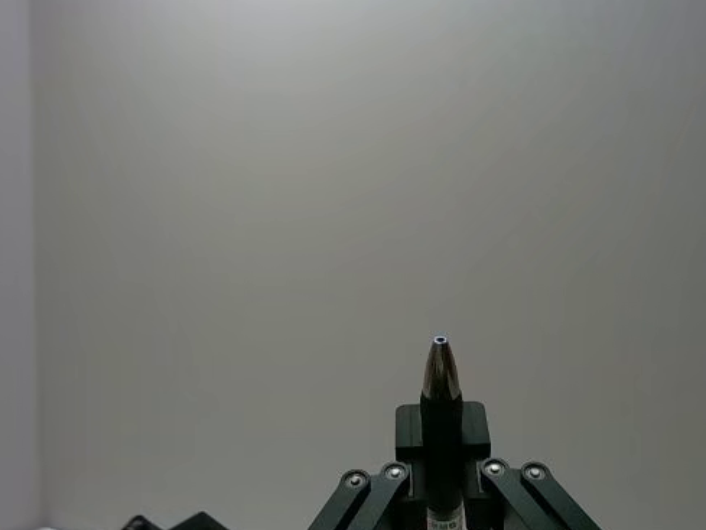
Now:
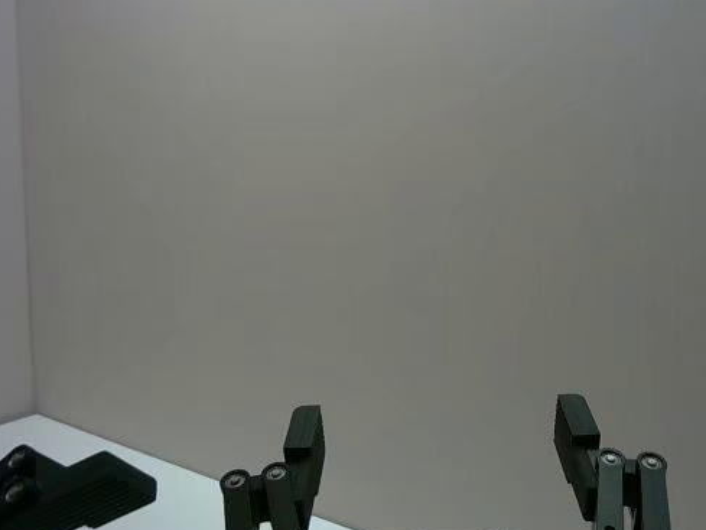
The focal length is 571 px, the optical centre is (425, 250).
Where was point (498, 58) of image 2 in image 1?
[460, 175]
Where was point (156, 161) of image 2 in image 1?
[165, 275]
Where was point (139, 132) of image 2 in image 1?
[149, 251]
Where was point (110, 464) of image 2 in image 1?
[207, 521]
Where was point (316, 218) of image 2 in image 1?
[314, 318]
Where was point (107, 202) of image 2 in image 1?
[119, 316]
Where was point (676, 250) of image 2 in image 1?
[621, 324]
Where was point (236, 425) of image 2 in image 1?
[246, 517]
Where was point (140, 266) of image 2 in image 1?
[151, 372]
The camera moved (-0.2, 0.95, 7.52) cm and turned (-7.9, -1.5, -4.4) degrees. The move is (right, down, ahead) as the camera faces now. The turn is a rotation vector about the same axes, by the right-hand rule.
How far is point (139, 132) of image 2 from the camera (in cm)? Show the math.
Same point in image 1: (149, 251)
Lens distortion: small
Corrected for the turn = (149, 251) rotated by (7.9, 1.5, 4.4) degrees = (168, 152)
Parallax in x = 168 - 139 = 29 px
Pixels from centre = 168 - 425 = -257 px
Depth = (focal length * move right - pixels from centre * move ahead) / parallax = (571 * (-0.2) - (-257) * 7.52) / 29 = (-114.2 - (-1932.64)) / 29 = 1818.44 / 29 = 62.7 cm
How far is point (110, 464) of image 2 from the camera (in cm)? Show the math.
Same point in image 1: (207, 521)
Lens distortion: small
Corrected for the turn = (207, 521) rotated by (7.9, 1.5, 4.4) degrees = (219, 412)
Parallax in x = 219 - 110 = 109 px
Pixels from centre = 219 - 425 = -206 px
Depth = (focal length * move right - pixels from centre * move ahead) / parallax = (571 * (-0.2) - (-206) * 7.52) / 109 = (-114.2 - (-1549.12)) / 109 = 1434.92 / 109 = 13.2 cm
